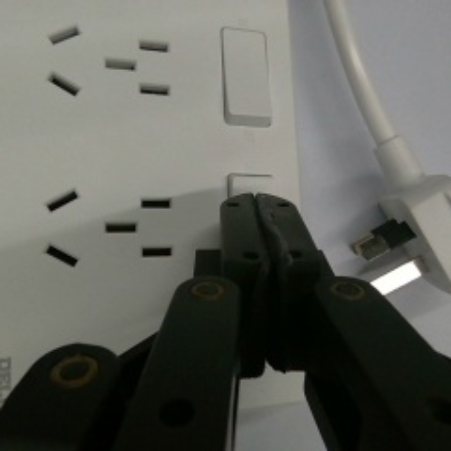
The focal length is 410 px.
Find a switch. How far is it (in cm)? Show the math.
Pixel: (247, 79)
Endpoints: (224, 78), (268, 77)
Size in the image = √((268 - 224)² + (78 - 77)²) = 44 px
Actual size ≈ 1.3 cm
Depth = focal length × actual size / size in the image = 410 × 1.3 / 44 = 12.1 cm
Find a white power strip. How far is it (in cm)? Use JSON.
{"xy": [138, 108], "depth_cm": 10.8}
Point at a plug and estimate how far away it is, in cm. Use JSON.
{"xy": [425, 203], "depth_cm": 12.2}
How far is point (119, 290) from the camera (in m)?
0.10
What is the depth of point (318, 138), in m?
0.15
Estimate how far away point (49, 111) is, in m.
0.10
